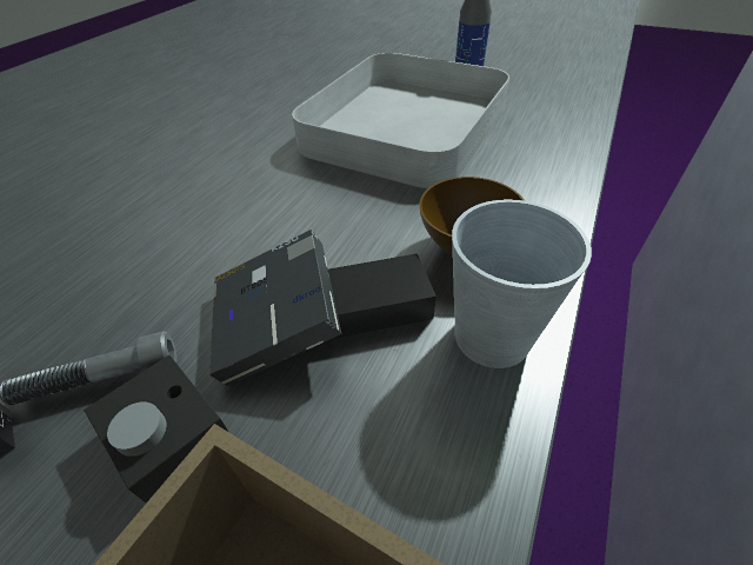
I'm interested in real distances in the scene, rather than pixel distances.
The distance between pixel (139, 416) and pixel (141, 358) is 0.06m.
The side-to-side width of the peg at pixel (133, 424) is 0.03m.
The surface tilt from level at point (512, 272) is 83 deg.
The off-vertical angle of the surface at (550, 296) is 7 deg.
